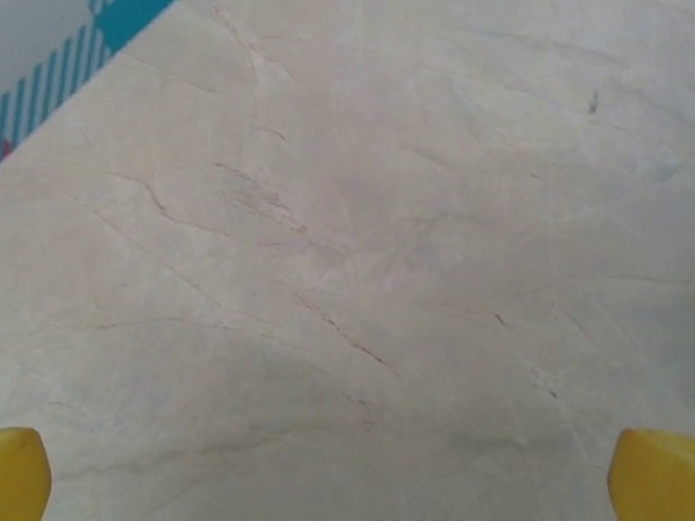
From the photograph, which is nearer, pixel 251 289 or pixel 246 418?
pixel 246 418

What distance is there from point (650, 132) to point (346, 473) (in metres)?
0.173

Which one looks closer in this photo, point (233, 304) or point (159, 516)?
point (159, 516)

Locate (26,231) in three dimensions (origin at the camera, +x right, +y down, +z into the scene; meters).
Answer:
(-0.130, -0.011, 0.220)

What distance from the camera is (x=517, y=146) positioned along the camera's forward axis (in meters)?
0.223

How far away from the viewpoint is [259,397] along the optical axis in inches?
6.88

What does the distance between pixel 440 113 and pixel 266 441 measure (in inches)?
5.87

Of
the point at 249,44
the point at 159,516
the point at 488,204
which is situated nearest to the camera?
the point at 159,516

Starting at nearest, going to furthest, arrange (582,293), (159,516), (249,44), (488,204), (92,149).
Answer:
(159,516) < (582,293) < (488,204) < (92,149) < (249,44)

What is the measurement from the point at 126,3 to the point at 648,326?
0.338 meters

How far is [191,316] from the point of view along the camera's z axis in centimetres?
19.3

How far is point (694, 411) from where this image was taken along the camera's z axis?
0.162 meters

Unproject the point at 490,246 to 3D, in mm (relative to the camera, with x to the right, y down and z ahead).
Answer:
(50, -5, 198)

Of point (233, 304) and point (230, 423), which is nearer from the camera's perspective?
point (230, 423)

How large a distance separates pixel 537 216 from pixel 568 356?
0.177ft

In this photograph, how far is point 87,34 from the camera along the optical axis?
1.061 feet

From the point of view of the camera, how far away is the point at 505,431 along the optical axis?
0.536 feet

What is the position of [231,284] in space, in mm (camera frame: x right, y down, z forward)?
(-41, 9, 198)

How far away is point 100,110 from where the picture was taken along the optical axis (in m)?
0.257

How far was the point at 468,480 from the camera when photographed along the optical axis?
15.7 centimetres

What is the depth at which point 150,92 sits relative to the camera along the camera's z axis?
0.261 m

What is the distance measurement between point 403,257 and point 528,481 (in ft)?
0.265
